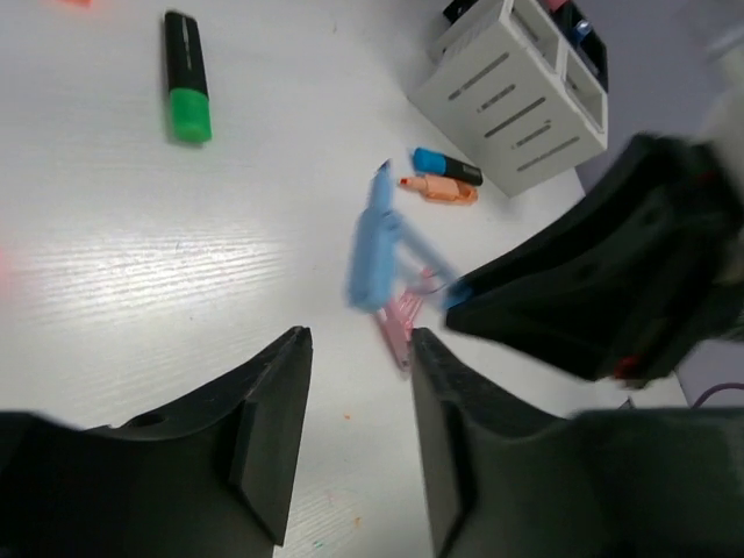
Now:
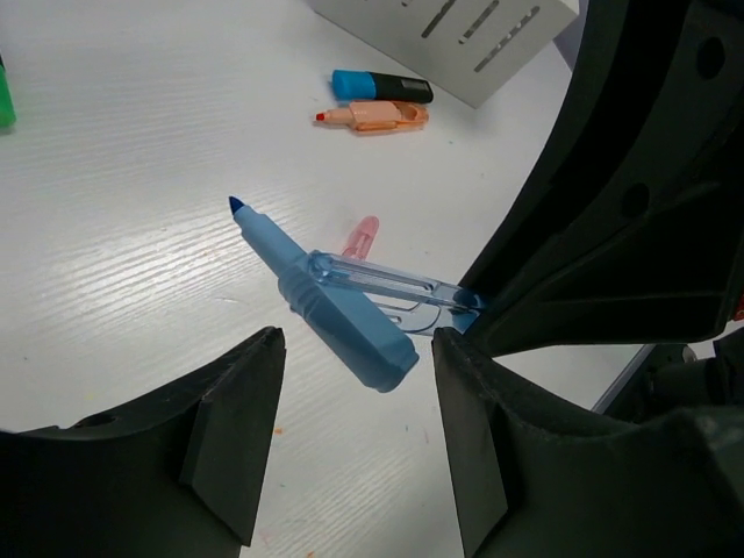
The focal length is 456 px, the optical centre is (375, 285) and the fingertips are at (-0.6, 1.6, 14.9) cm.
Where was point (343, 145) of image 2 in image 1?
[415, 206]
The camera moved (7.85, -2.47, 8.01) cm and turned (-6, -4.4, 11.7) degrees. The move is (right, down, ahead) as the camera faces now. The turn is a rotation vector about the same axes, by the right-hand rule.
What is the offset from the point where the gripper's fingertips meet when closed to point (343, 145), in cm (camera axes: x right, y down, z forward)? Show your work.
Match in image 1: (415, 206)
Lens distortion: small
With the camera's turn undone = (415, 206) rotated by (6, 4.4, -11.7) degrees = (429, 145)
Disparity in x = 429 - 343 = 86 px
Pixels from centre = 429 - 375 = 54 px
Depth = (focal length × move right - pixels from centre × move ahead) / disparity = (456 × 7.85 - 54 × 8.01) / 86 = (3579.6 - 432.54) / 86 = 3147.06 / 86 = 36.6 cm
Right of the camera = (x - centre x) × depth / focal length = (343 - 375) × 36.6 / 456 = -2.6 cm
Down from the camera = (y - centre y) × depth / focal length = (145 - 285) × 36.6 / 456 = -11.2 cm
From the fingertips = (right, down, depth) - fingertips = (-2.6, -11.2, 36.6) - (-0.6, 1.6, 14.9) = (-2.0, -12.8, 21.7) cm
Between the fingers? no
